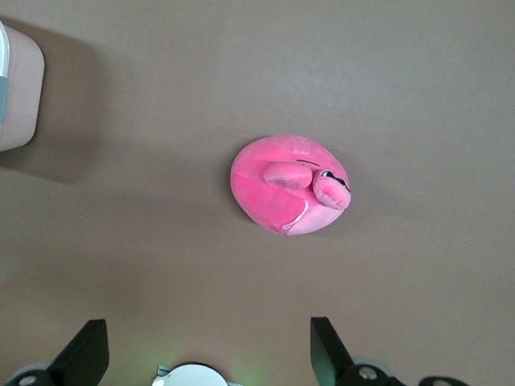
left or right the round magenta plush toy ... right
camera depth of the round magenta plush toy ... 43.3 cm
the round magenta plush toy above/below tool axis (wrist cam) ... up by 4.7 cm
